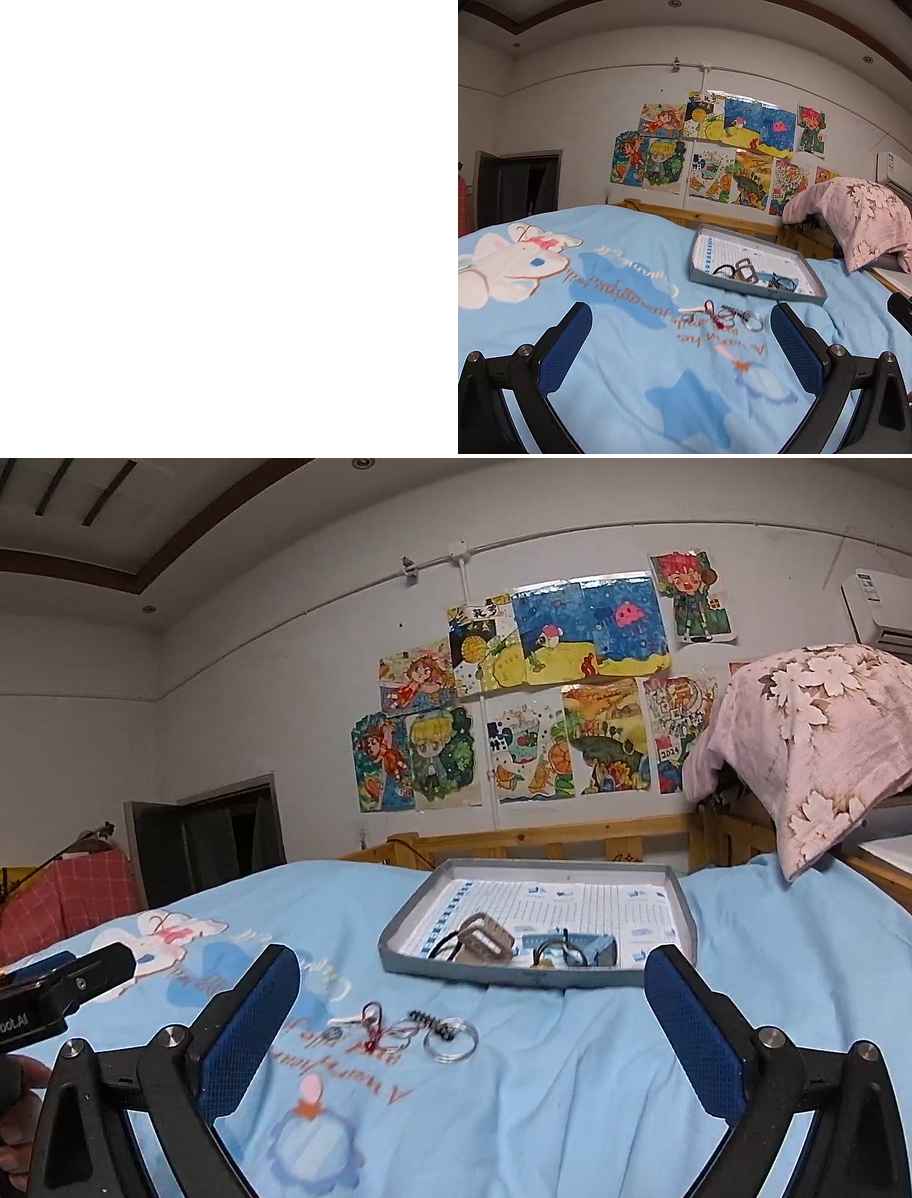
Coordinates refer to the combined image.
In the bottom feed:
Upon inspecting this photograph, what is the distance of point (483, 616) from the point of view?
4.301 ft

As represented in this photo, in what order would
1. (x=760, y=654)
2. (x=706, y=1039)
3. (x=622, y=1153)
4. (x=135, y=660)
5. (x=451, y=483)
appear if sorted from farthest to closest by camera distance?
1. (x=135, y=660)
2. (x=451, y=483)
3. (x=760, y=654)
4. (x=622, y=1153)
5. (x=706, y=1039)

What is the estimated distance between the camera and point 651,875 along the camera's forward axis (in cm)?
54.4

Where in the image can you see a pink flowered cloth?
[838, 741]

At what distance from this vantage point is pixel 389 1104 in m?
0.225

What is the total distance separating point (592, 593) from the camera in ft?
3.824

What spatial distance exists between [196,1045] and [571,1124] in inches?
9.24

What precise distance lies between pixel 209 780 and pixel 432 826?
1.371 meters

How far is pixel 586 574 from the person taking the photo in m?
1.162

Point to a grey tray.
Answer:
(519, 974)

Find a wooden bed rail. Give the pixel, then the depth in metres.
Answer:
(563,836), 1.260 metres

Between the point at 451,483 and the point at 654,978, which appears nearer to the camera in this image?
the point at 654,978

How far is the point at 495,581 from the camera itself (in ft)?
4.196

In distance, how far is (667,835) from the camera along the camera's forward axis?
1.155 metres

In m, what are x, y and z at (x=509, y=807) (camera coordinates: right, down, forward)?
(0.179, -0.066, 1.364)

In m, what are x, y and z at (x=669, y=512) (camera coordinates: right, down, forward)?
(0.754, -1.144, 1.002)

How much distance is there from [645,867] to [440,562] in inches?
54.19

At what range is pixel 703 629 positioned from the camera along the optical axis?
1.047 metres

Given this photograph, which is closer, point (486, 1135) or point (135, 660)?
point (486, 1135)

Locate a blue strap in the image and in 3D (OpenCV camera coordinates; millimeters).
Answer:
[589, 945], at (131, 117, 381)

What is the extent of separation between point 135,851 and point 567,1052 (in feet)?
5.653
